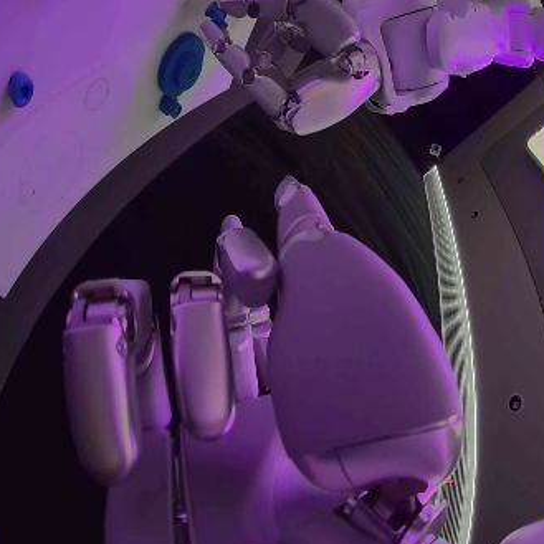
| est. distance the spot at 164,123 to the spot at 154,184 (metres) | 0.118 |
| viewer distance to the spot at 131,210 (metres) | 0.303 |
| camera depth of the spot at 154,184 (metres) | 0.338 |
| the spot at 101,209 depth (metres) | 0.246 |
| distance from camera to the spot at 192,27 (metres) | 0.163 |
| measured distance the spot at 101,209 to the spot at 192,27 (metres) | 0.210 |
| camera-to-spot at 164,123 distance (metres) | 0.243 |
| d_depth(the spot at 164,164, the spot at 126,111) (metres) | 0.180 |
